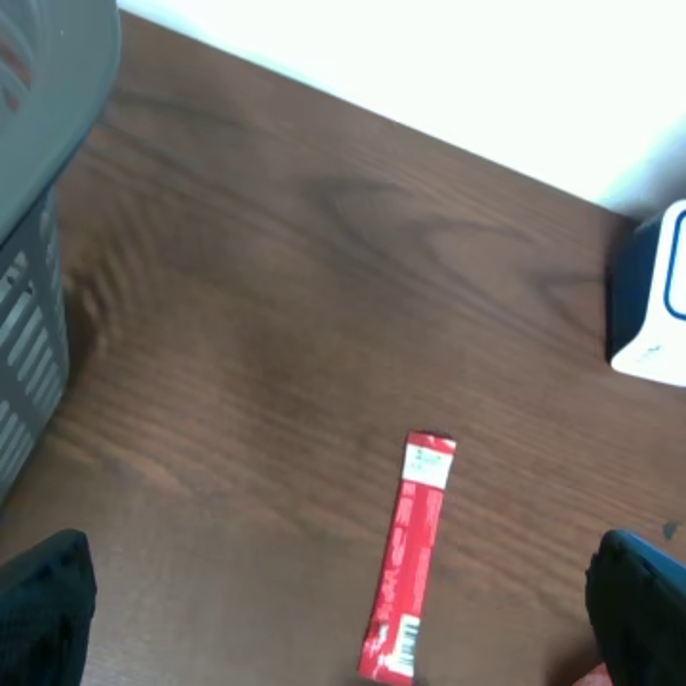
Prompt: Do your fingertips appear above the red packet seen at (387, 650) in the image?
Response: yes

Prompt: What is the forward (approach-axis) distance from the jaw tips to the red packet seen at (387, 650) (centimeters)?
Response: 18.7 cm

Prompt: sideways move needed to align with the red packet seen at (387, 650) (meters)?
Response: 0.030 m to the right

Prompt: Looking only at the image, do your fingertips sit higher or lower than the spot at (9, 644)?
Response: higher

